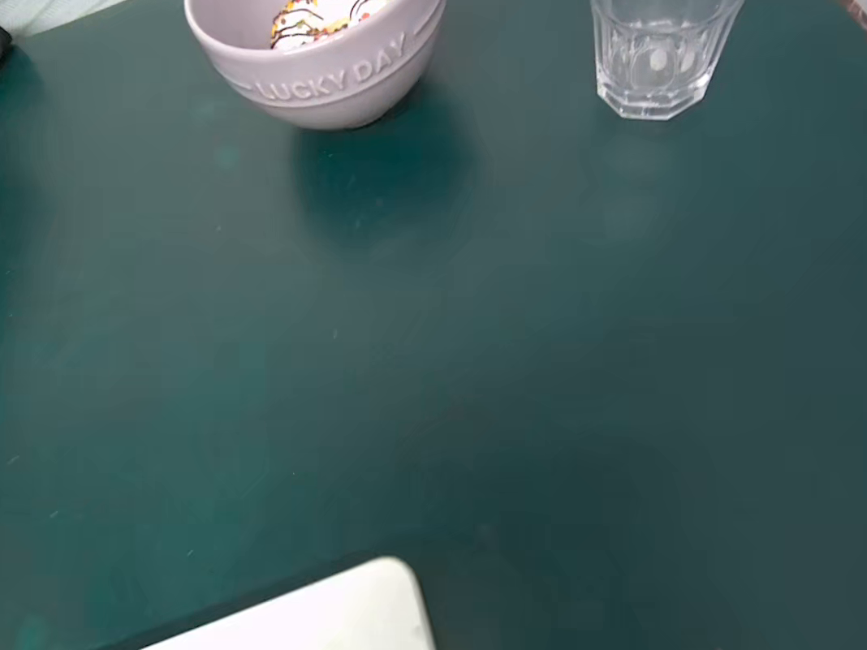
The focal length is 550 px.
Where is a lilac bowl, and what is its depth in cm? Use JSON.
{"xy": [327, 85], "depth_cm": 23.0}
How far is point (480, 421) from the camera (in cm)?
21.0
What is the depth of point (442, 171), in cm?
26.6
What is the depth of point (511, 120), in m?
0.271
